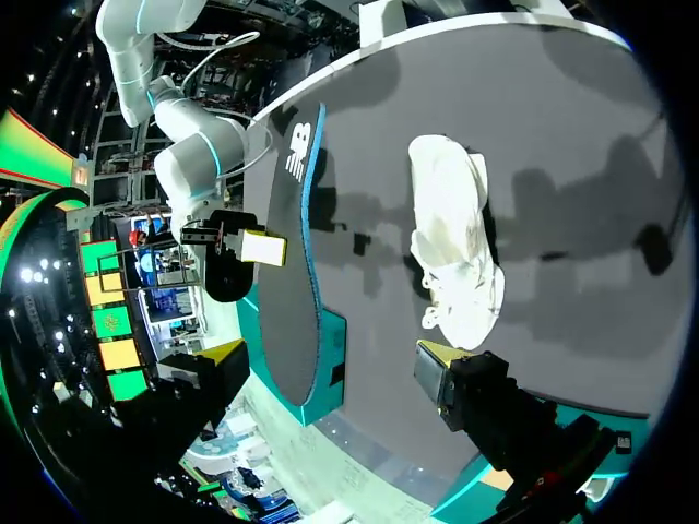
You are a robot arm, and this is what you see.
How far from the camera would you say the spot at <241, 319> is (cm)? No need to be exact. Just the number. 70
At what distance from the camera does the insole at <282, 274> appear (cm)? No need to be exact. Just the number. 18
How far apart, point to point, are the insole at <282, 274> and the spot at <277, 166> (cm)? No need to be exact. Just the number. 10
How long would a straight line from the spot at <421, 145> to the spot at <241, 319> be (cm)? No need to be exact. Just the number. 72
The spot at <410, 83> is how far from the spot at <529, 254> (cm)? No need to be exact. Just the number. 35
